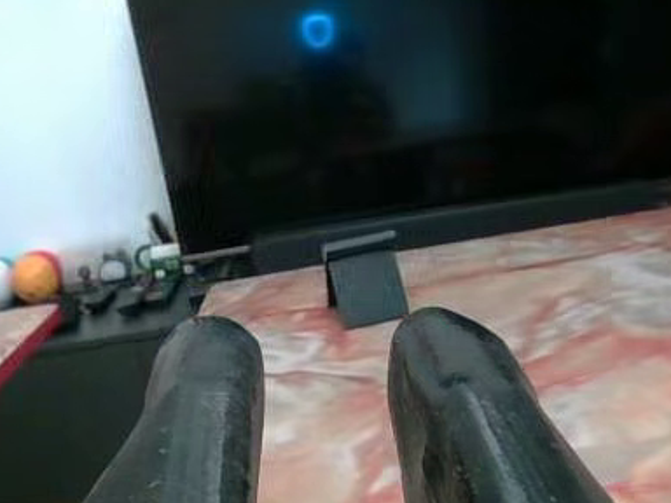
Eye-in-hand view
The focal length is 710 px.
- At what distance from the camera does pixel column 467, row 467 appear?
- Around 6.6 centimetres.
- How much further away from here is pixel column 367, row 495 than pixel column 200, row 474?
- Around 33.9 centimetres.
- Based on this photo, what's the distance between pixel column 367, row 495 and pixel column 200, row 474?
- Around 36.1 centimetres.
